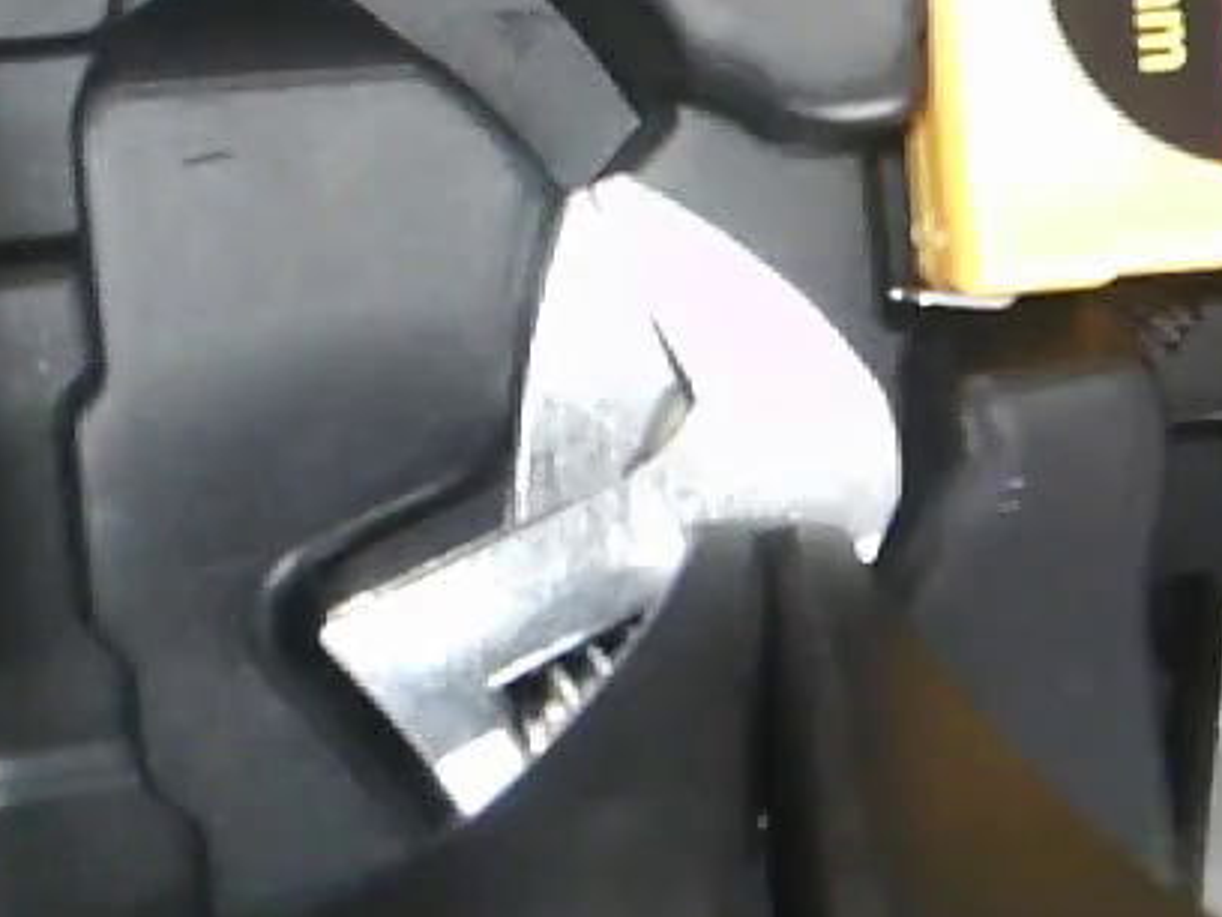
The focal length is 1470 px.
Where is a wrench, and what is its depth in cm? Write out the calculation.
Position in the image: (783, 439)
Edges: (356, 682), (808, 307)
Apparent size = √((808 − 356)² + (682 − 307)²) = 587 px
Actual size ≈ 4.7 cm
Depth = focal length × actual size / apparent size = 1470 × 4.7 / 587 = 11.8 cm
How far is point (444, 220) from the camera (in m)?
0.122
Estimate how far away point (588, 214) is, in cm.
12.3
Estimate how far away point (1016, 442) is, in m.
0.125
